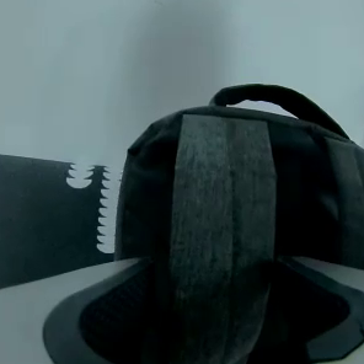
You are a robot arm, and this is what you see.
1. Estimate how far the point at (x=100, y=92) lies from the point at (x=79, y=15) in the physical scene.
A) 2 centimeters
B) 8 centimeters
C) 17 centimeters
D) 4 centimeters
C
2. Estimate how far the point at (x=161, y=57) lies from the point at (x=111, y=153) in the physical scene.
A) 23 centimeters
B) 37 centimeters
A
3. Estimate how far the point at (x=245, y=31) lies from the point at (x=198, y=30) in the physical scene.
A) 22 centimeters
B) 35 centimeters
C) 57 centimeters
D) 14 centimeters
D
4. Estimate the camera's range to the point at (x=111, y=153).
A) 40 centimeters
B) 73 centimeters
A
